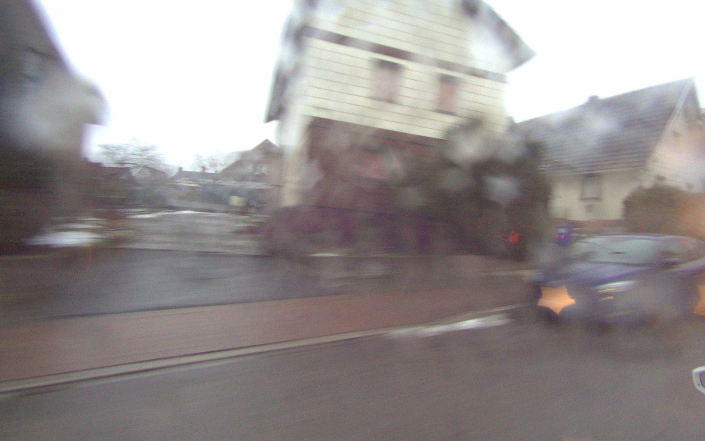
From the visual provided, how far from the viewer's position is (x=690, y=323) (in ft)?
19.9

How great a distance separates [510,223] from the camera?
10.2m

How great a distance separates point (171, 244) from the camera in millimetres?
10130

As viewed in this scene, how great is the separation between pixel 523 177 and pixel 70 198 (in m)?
10.5

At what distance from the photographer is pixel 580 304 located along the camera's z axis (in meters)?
5.45

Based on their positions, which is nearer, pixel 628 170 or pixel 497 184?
pixel 497 184

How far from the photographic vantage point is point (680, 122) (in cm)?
1879

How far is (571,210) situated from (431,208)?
13.5 meters

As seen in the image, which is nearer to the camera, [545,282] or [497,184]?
[545,282]

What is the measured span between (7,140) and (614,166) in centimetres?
2121

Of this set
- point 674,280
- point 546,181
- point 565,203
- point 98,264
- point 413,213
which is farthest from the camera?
point 565,203

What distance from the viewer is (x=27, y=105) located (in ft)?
19.3

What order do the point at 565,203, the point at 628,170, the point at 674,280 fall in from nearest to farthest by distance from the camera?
the point at 674,280 < the point at 628,170 < the point at 565,203

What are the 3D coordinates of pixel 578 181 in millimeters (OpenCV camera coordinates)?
(11647, -1956, 18982)

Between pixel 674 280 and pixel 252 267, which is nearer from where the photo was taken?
pixel 674 280

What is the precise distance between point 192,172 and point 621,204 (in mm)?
28243

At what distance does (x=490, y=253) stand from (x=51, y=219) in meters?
9.77

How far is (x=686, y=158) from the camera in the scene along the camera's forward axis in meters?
19.1

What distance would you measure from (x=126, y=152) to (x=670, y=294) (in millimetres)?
24871

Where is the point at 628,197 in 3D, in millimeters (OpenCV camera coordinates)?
(11704, -917, 15588)

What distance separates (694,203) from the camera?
15.6 metres

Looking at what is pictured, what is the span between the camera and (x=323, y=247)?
9019 mm

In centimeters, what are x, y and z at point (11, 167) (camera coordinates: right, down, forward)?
(-513, -77, 557)
